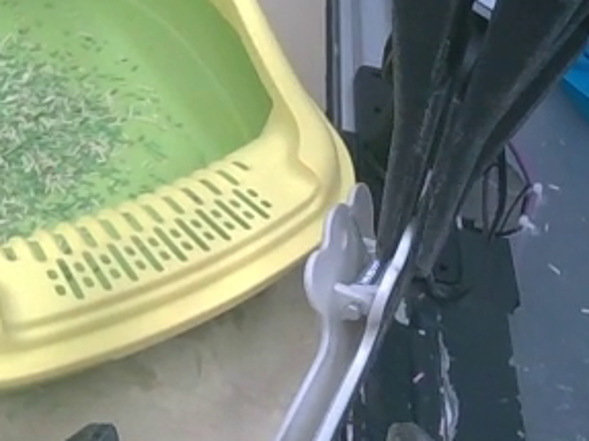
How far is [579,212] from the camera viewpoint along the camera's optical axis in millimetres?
610

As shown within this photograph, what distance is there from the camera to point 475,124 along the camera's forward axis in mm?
175

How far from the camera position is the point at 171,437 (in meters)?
0.41

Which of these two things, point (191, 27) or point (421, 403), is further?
point (191, 27)

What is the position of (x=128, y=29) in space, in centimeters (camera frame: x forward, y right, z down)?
(58.4, -11.8, -13.4)

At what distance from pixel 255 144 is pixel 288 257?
0.07m

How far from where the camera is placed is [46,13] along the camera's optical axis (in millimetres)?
590

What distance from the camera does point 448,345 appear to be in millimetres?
495

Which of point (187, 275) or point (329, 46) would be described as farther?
point (329, 46)

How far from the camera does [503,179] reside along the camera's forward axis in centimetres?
59.9

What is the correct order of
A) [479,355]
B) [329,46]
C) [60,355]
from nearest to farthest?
[60,355] < [479,355] < [329,46]

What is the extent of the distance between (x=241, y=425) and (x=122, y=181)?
177 mm

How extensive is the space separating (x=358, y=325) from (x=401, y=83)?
0.192ft

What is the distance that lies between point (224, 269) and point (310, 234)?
0.06 m

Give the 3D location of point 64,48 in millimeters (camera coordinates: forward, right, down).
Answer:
(575, -161, -119)

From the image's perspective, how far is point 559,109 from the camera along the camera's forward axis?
0.69m

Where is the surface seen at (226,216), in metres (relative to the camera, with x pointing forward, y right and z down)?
(0.401, -0.034, -0.001)

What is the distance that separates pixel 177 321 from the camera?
36.5 centimetres

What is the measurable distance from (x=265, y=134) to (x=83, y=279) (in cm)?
14.5

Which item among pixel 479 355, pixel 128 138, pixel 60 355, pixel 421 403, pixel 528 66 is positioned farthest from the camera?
pixel 128 138

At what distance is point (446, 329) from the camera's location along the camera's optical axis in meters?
0.50

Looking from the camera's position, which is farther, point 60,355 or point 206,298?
point 206,298

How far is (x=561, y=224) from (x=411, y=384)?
0.20 meters
